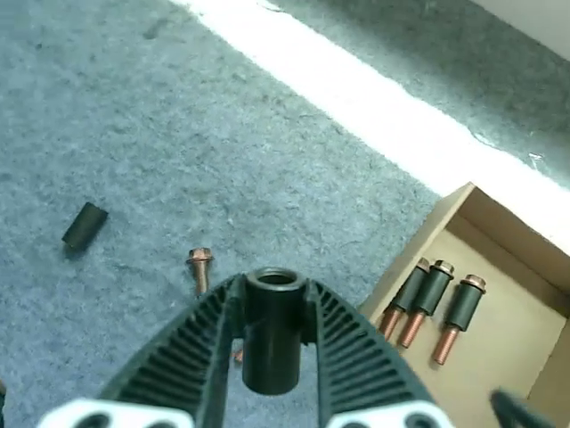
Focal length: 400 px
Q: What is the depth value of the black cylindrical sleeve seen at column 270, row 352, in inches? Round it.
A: 5 inches
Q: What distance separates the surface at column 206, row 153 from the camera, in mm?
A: 340 millimetres
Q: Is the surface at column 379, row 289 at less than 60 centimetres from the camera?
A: yes
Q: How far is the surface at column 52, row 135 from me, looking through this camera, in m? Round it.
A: 0.33 metres
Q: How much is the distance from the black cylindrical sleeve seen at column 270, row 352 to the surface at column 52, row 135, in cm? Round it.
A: 30 centimetres
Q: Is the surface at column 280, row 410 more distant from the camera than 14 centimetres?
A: yes
